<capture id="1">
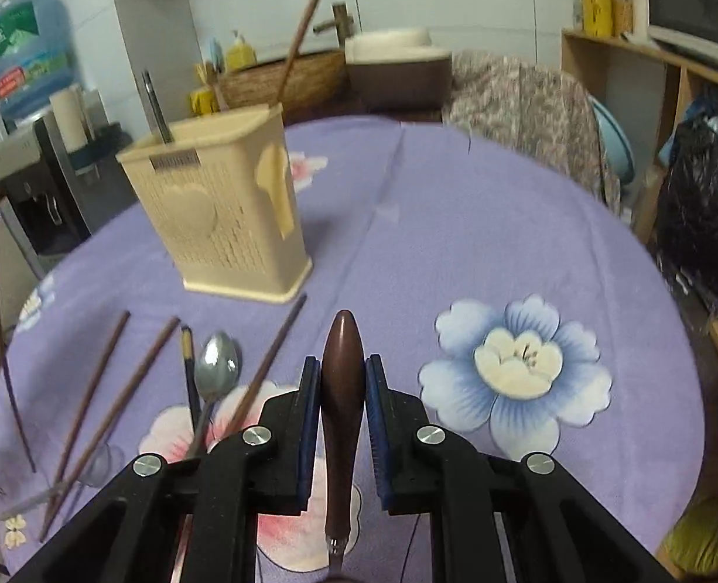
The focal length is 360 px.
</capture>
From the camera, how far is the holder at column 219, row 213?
approx. 0.259 metres
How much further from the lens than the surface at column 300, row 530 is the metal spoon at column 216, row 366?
approx. 0.079 metres
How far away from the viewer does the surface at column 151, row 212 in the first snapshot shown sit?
approx. 0.281 metres
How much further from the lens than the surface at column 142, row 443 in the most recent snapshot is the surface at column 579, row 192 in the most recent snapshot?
approx. 0.165 metres
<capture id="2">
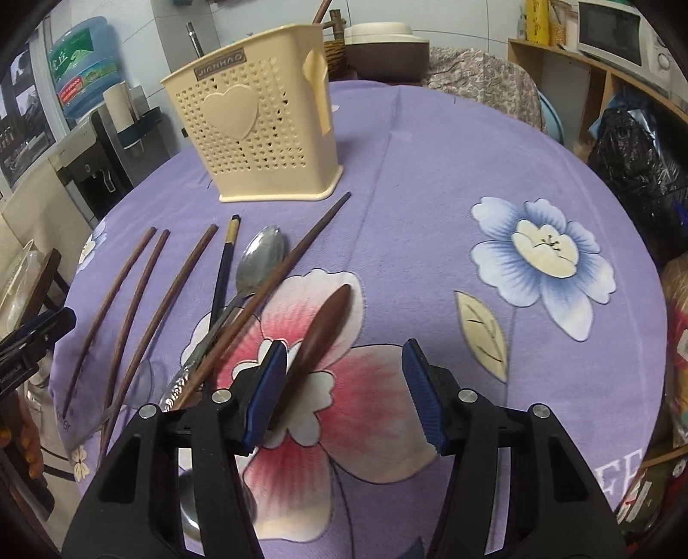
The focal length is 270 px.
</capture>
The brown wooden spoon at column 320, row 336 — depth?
approx. 0.145 metres
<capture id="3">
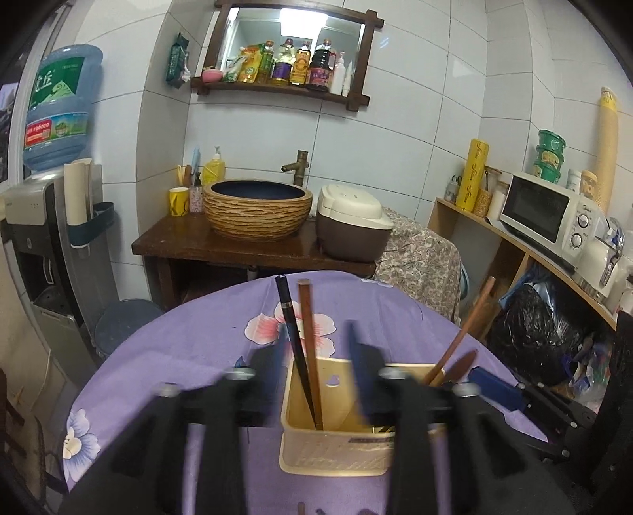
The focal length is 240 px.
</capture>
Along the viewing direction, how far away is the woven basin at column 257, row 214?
approx. 0.660 metres
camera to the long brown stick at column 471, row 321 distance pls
approx. 0.185 metres
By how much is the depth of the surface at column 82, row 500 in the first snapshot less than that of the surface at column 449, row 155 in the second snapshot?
0.083 metres
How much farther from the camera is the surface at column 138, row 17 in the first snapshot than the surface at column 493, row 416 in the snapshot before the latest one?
0.606 metres
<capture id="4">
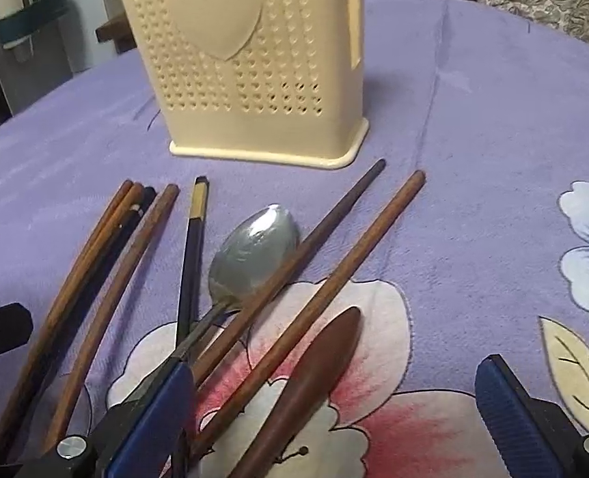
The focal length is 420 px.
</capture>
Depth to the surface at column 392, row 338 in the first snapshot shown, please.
approx. 0.270 metres
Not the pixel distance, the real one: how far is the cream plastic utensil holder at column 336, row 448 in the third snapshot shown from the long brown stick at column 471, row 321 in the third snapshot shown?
approx. 0.158 metres
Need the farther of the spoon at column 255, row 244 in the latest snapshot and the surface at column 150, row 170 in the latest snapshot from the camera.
the surface at column 150, row 170 in the latest snapshot
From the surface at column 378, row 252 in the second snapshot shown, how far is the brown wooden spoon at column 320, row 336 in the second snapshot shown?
approx. 0.073 metres
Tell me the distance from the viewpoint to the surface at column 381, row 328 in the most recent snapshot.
approx. 0.166 metres
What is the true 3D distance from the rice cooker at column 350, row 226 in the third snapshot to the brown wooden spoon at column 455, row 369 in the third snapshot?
approx. 0.523 metres
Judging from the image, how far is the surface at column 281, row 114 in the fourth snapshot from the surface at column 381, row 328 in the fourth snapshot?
approx. 0.135 metres
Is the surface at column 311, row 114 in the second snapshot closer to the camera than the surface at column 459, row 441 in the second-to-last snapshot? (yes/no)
no
